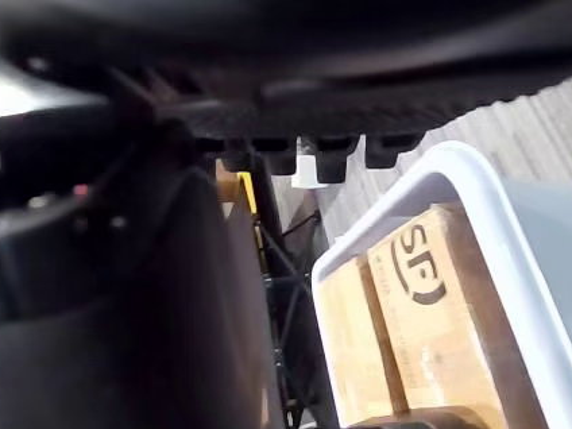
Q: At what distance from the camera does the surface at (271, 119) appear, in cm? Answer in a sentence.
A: From the viewpoint of this photo, the surface at (271, 119) is 6.7 cm away.
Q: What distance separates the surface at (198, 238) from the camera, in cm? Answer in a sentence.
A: Relative to the camera, the surface at (198, 238) sits at a depth of 6.2 cm.
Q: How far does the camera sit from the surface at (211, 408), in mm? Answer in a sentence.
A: The camera is separated from the surface at (211, 408) by 65 mm.
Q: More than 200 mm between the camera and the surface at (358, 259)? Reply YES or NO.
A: YES
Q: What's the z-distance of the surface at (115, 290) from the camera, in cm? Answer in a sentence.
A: The depth of the surface at (115, 290) is 4.9 cm.
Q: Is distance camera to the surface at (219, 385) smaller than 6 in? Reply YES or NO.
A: YES
